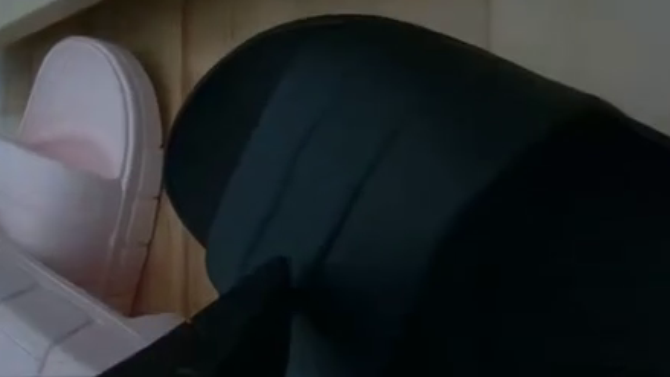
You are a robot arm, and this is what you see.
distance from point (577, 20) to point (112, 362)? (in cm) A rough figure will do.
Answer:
18
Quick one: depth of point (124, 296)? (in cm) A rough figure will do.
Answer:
23
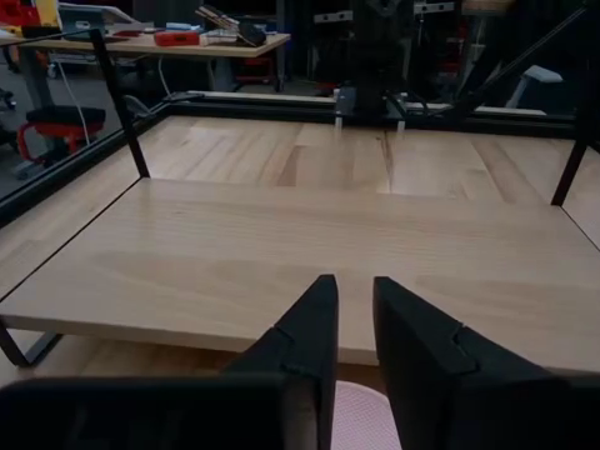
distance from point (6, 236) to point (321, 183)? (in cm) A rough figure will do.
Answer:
34
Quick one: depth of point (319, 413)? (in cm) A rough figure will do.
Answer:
6
